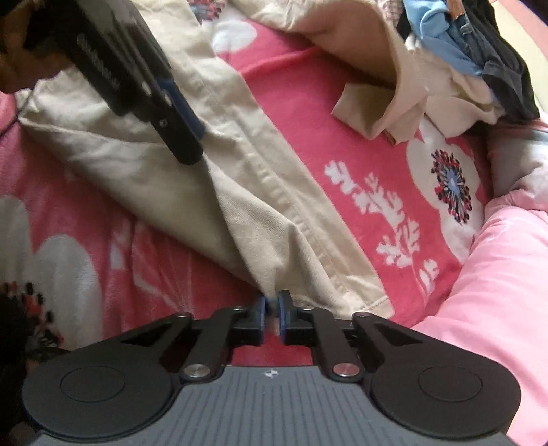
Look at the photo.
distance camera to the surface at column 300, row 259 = 14.3 cm
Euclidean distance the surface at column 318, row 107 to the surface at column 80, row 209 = 24.7 cm
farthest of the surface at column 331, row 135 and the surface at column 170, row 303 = the surface at column 331, row 135
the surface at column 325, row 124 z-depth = 24.7 cm
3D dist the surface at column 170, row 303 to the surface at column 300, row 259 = 9.7 cm
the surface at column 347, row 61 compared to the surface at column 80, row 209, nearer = the surface at column 80, row 209
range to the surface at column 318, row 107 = 24.9 cm
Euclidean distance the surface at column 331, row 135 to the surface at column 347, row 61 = 12.5 cm
